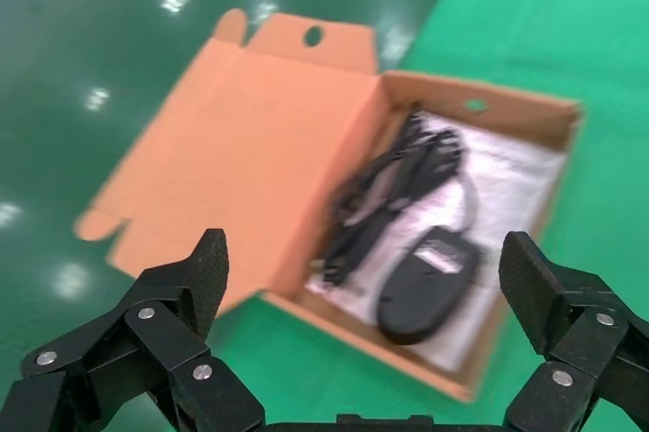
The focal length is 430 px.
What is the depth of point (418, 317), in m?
0.338
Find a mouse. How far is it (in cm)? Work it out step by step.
Pixel: (425, 289)
Opposite edges: (386, 337), (464, 239)
Apparent size = √((464 - 386)² + (337 - 239)²) = 125 px
Real size ≈ 10.1 cm
Depth = focal length × real size / apparent size = 430 × 10.1 / 125 = 34.7 cm
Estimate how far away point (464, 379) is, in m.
0.319
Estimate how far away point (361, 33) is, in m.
0.476
